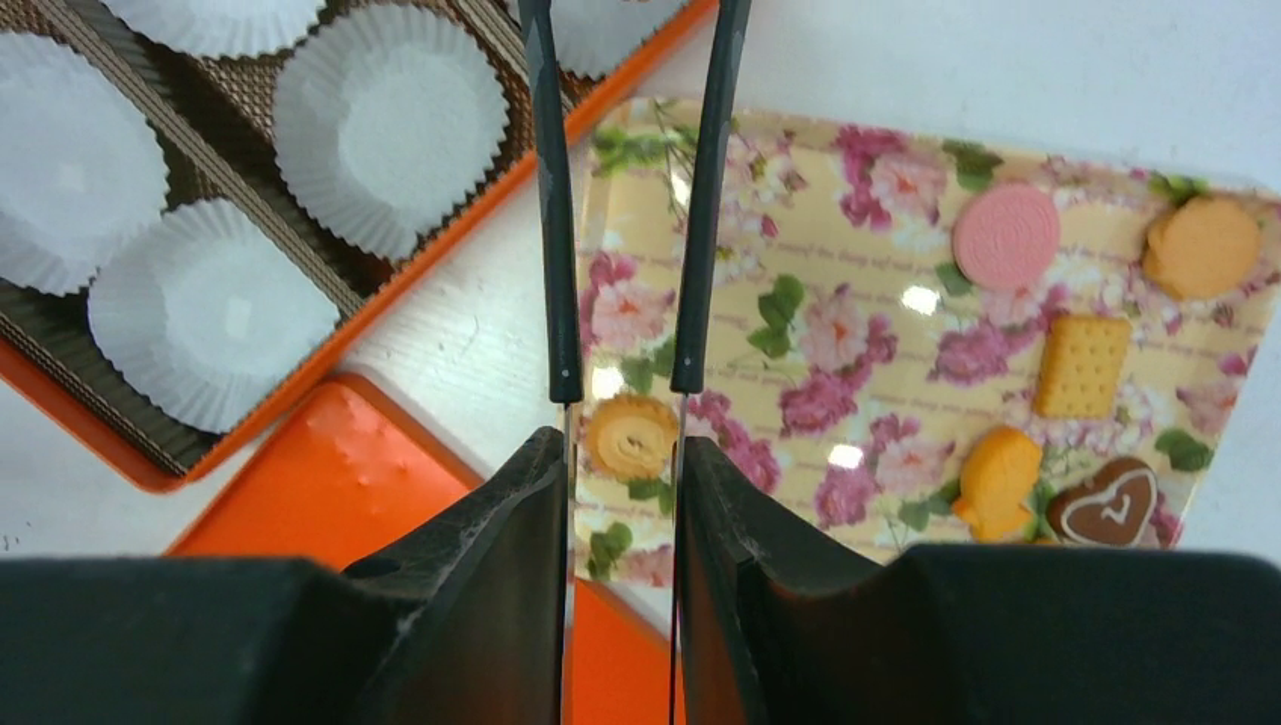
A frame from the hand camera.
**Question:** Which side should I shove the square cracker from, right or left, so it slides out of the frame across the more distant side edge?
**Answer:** right

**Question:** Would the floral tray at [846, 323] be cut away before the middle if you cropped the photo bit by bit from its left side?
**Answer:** no

